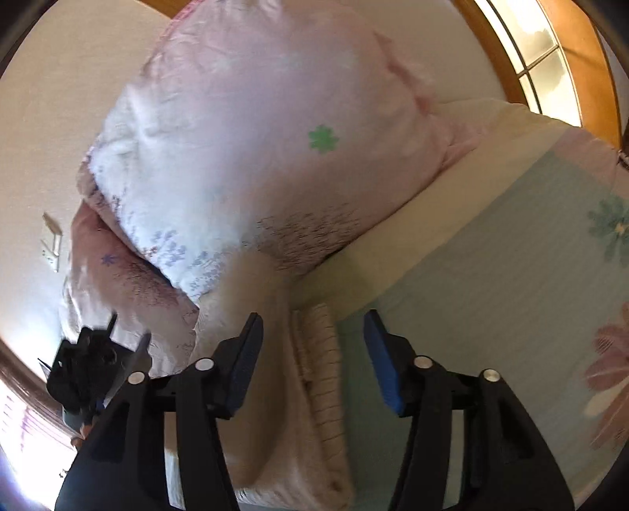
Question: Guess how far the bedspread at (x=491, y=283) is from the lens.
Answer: I'd say 13.7 cm.

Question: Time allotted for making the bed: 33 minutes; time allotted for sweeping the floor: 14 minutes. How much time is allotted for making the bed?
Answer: 33 minutes.

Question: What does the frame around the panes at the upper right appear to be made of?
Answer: It appears to be made of wood.

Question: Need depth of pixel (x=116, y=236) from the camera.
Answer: 30.7 cm.

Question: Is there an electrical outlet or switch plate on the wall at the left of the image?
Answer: Yes, there is.

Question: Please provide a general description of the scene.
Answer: The photograph shows a tilted view of a bed with pale pink and white floral pillows and a bedspread with green and pale yellow areas. A beige piece of fabric lies between two black gripper jaws in the foreground, and another black mechanical device is visible at the left. Bright light enters at the lower left, and a wood-framed panel of panes appears at the upper right.

